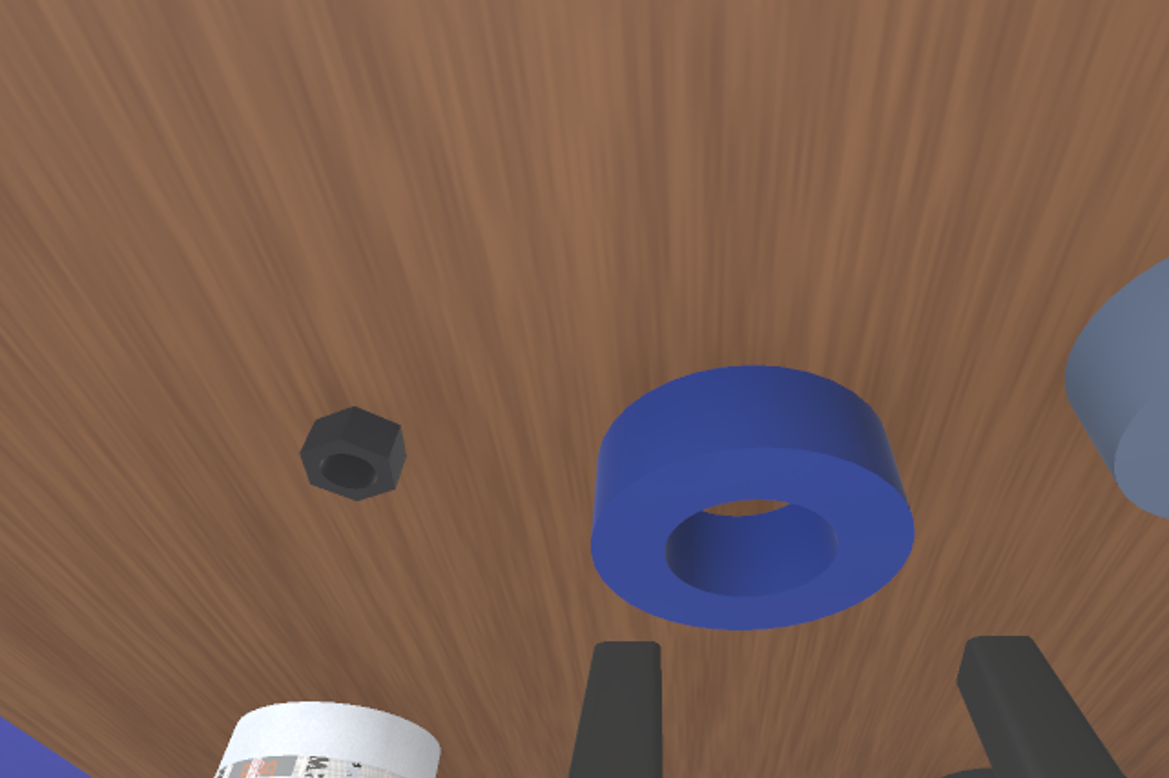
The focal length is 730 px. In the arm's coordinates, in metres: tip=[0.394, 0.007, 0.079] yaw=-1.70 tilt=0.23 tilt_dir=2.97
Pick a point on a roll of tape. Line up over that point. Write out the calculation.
Roll of tape: at (737, 458)
Spot straight below the gripper: (772, 424)
Error right in the picture ≈ -0.010 m
Error up in the picture ≈ 0.013 m (as if seen from straight overhead; perspective puts the point's pixel below the landing spot)
Picture right, in the arm's axes = (cos(yaw), sin(yaw)) = (cos(-1.70), sin(-1.70)) = (-0.129, -0.992)
Picture up, in the arm's axes = (-sin(yaw), cos(yaw)) = (0.992, -0.129)
Move = error right * picture right + error up * picture up = -0.010 * (-0.129, -0.992) + 0.013 * (0.992, -0.129) = (0.014, 0.008) m
New position = tip + move = (0.394, 0.007) + (0.014, 0.008) = (0.408, 0.015) m
Length of the move = sqrt(0.014^2 + 0.008^2) = 0.016 m
Lined up to begin with (within 0.02 m)? 0.016 < 0.02, so yes
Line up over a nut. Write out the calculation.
Nut: at (360, 441)
Spot straight below the gripper: (772, 424)
Error right in the picture ≈ -0.076 m
Error up in the picture ≈ 0.004 m
Picture right, in the arm's axes = (cos(yaw), sin(yaw)) = (cos(-1.70), sin(-1.70)) = (-0.129, -0.992)
Picture up, in the arm's axes = (-sin(yaw), cos(yaw)) = (0.992, -0.129)
Move = error right * picture right + error up * picture up = -0.076 * (-0.129, -0.992) + 0.004 * (0.992, -0.129) = (0.014, 0.075) m
New position = tip + move = (0.394, 0.007) + (0.014, 0.075) = (0.408, 0.082) m
Length of the move = sqrt(0.014^2 + 0.075^2) = 0.076 m
Lined up to begin with (within 0.02 m)? 0.076 >= 0.02, so no
